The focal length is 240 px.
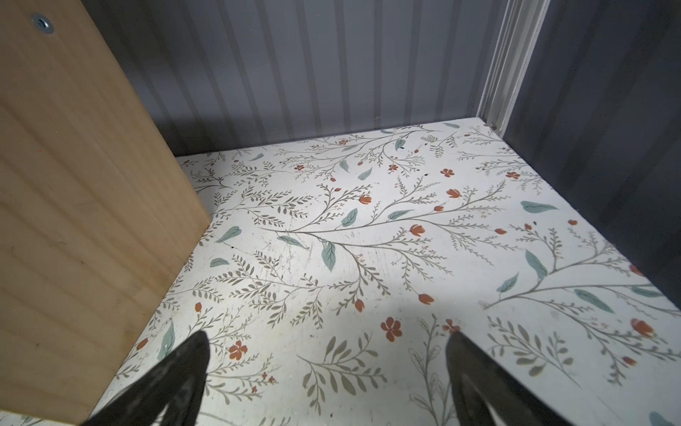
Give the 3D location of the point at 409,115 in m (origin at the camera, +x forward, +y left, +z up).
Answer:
(0.449, -0.152, 0.161)

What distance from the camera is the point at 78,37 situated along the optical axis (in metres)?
0.17

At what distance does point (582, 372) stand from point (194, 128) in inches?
23.02

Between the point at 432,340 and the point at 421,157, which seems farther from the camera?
the point at 421,157

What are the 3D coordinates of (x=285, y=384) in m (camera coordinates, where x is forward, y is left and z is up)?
(0.176, 0.031, -0.122)

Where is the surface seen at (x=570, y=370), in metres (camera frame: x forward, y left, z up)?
(0.160, -0.162, -0.102)

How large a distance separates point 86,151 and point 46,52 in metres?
0.06

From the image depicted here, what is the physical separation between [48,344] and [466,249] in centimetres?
33.3

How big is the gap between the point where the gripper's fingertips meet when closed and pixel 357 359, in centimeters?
10.7

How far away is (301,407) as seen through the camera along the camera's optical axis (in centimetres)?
16.6

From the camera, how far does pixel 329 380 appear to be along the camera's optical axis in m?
0.17

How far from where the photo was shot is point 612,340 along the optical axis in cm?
16.8

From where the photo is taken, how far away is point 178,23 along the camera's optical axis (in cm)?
36.2

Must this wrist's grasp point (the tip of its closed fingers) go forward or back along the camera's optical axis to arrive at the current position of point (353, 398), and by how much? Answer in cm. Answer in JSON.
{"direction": "forward", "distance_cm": 7.1}

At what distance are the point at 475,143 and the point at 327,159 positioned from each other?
223 mm

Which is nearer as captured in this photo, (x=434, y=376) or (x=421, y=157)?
(x=434, y=376)

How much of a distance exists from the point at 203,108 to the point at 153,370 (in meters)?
0.47

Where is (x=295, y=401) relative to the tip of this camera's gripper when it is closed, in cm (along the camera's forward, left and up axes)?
(7.4, 2.2, -7.8)

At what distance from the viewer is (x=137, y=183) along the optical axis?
0.22 meters

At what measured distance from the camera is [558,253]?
0.714 feet

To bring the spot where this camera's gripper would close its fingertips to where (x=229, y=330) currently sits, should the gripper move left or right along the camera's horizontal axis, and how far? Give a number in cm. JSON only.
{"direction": "left", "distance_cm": 8.6}

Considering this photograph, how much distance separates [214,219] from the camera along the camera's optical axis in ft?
1.04

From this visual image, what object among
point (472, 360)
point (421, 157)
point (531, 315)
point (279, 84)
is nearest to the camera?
point (472, 360)

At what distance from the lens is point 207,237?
0.30 metres

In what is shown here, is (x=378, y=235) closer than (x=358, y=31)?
Yes

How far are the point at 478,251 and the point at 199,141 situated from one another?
1.666 ft

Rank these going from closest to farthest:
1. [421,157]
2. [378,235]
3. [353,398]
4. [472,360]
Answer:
[472,360] → [353,398] → [378,235] → [421,157]
